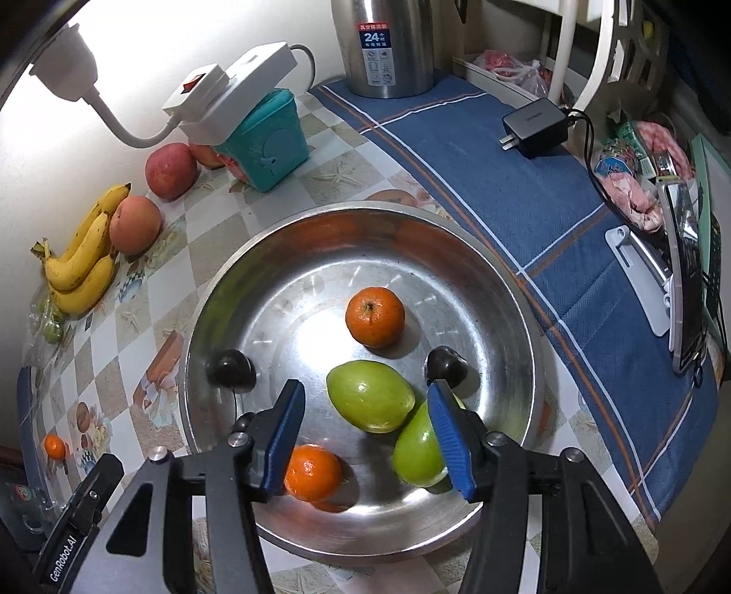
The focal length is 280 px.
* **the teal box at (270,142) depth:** 8.1 inches
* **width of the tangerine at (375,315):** 1.4 inches
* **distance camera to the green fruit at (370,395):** 5.6 inches
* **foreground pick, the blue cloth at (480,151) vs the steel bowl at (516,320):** the steel bowl
